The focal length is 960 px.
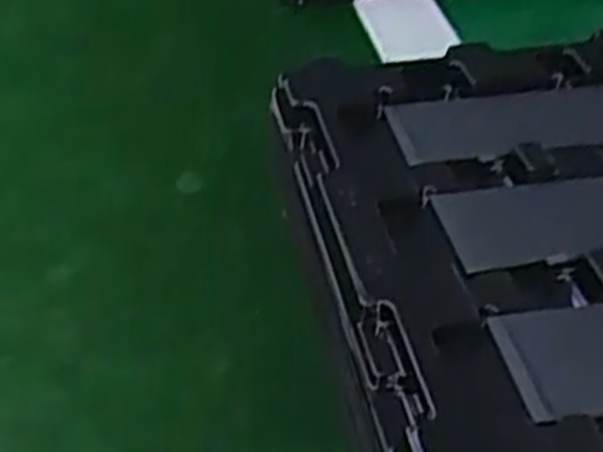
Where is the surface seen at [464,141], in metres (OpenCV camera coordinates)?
(0.056, -0.029, 0.337)

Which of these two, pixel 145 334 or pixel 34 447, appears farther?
pixel 145 334

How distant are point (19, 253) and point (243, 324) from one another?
0.308 ft

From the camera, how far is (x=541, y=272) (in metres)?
0.288

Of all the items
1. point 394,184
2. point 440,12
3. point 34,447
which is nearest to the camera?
point 34,447

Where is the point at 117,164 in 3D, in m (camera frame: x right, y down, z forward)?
(-0.076, -0.025, 0.390)

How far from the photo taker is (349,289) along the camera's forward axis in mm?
280

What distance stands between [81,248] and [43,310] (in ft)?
0.107

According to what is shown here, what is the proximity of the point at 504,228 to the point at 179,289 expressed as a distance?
0.116 meters

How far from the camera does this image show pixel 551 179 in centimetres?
32.1

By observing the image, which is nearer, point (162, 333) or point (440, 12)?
point (162, 333)

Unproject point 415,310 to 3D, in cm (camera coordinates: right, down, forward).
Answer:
(3.1, 2.3, 26.5)

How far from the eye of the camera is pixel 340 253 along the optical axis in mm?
294

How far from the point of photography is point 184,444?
29.1 centimetres

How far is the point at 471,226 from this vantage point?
30.1 centimetres

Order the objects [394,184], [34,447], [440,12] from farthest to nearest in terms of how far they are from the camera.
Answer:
[440,12], [394,184], [34,447]

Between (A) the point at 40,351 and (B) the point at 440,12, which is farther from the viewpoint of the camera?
(B) the point at 440,12

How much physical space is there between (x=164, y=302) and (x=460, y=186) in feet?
0.359

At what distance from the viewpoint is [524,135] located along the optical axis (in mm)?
338

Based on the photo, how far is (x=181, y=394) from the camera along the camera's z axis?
0.305 meters

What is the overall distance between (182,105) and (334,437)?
0.211 metres

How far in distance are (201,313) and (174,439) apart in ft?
0.172

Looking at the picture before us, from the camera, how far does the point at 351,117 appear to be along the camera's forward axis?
1.158 ft
